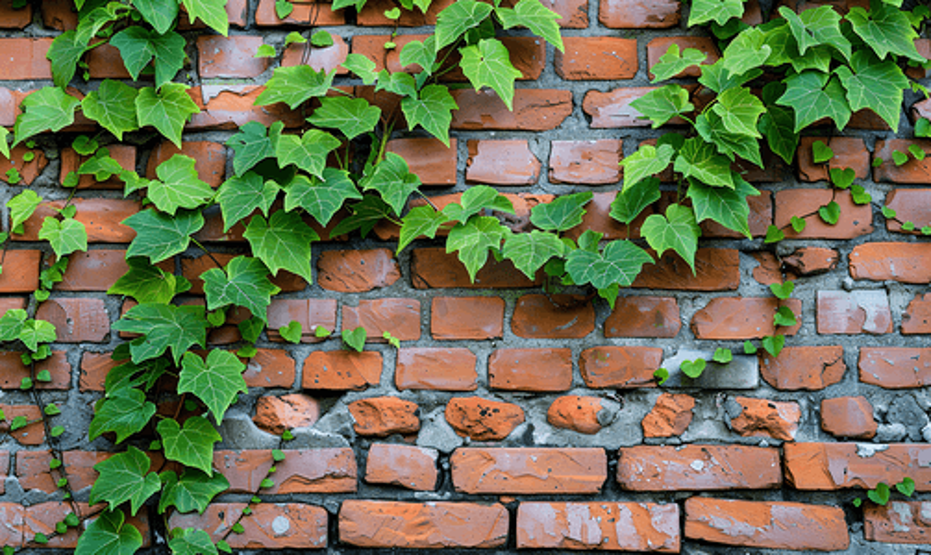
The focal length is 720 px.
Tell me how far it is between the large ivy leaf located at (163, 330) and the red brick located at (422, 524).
41.9 cm.
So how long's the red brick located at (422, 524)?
21.8 cm.
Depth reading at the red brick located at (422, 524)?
93.7 cm.
